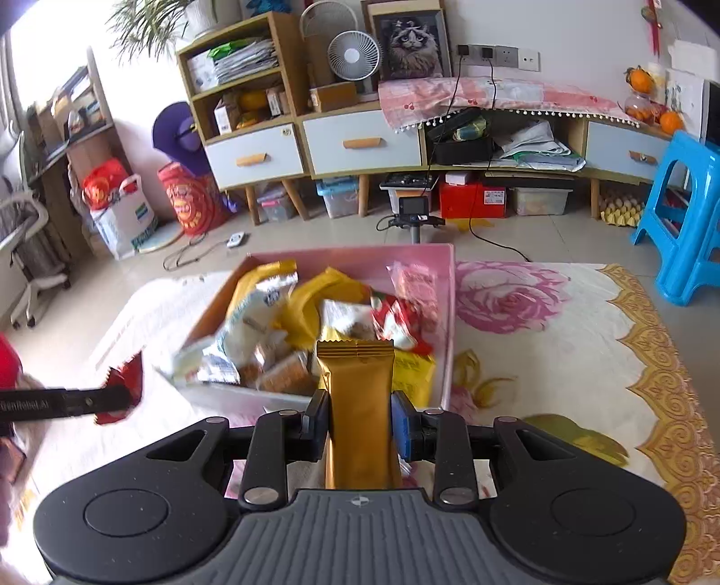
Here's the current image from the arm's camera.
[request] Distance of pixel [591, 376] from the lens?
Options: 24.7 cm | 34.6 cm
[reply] 24.7 cm
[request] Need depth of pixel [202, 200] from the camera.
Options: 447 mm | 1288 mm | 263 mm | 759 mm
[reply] 1288 mm
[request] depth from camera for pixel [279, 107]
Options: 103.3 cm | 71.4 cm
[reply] 103.3 cm
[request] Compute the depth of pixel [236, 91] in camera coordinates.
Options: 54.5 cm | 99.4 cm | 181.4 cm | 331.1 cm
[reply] 99.4 cm
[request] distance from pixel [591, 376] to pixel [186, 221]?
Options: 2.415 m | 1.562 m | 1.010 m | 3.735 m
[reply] 1.562 m
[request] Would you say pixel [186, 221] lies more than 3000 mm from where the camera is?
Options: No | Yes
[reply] No
